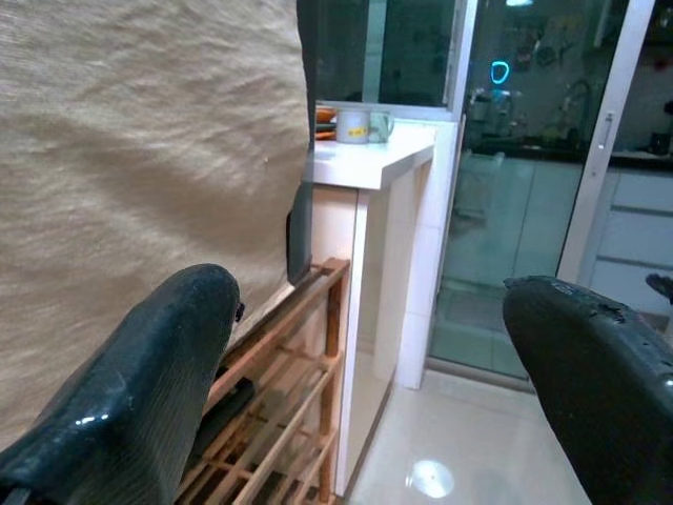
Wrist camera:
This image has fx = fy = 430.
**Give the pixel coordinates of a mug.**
x=352, y=126

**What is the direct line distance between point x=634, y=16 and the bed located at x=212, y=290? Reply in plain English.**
I don't see a bed.

